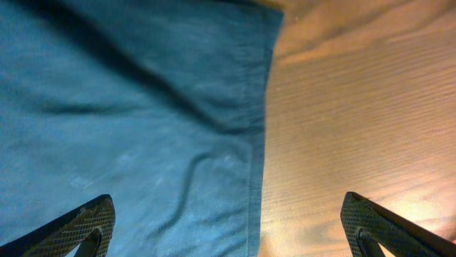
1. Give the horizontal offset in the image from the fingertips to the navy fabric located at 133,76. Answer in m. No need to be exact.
left: 0.06m
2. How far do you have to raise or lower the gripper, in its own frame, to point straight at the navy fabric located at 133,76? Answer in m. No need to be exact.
up: 0.04m
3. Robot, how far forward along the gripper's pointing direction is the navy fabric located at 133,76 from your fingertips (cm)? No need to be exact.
approximately 8cm
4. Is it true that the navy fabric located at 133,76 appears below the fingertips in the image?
no
